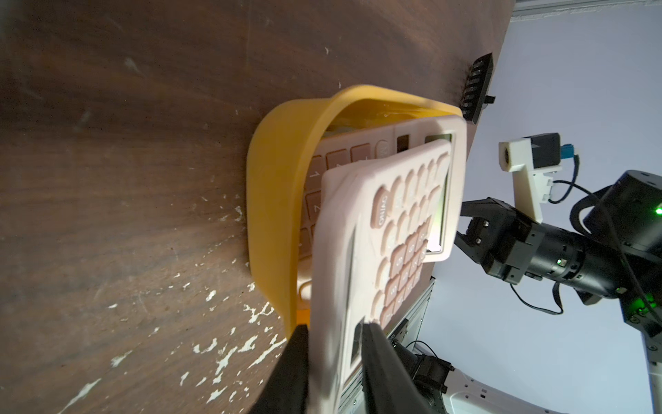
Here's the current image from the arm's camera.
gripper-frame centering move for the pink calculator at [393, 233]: right 26 millimeters, up 33 millimeters
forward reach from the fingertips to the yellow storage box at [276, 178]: 43 millimeters
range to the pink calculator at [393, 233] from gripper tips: 47 millimeters
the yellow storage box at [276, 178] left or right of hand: left
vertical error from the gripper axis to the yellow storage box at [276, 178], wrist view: up 48 millimeters
